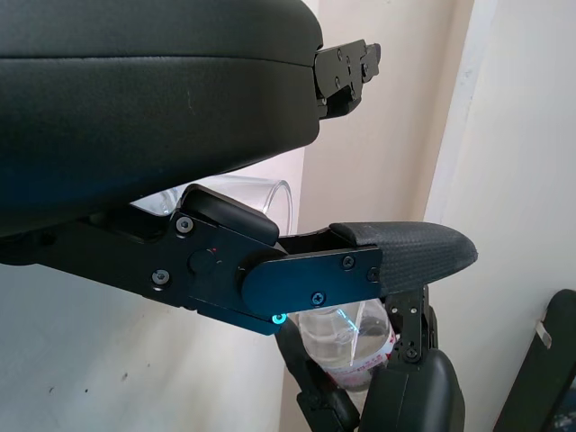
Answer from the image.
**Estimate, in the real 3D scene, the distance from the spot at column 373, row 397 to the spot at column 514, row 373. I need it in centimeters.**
It's about 72.7cm.

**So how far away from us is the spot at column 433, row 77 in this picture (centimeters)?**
It's 53.6cm away.

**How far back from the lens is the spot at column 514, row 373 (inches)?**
About 28.7in.

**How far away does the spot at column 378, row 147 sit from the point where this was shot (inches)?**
The spot at column 378, row 147 sits about 23.3in away.

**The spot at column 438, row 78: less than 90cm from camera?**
yes

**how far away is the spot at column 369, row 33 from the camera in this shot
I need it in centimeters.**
Maybe 53.7cm.

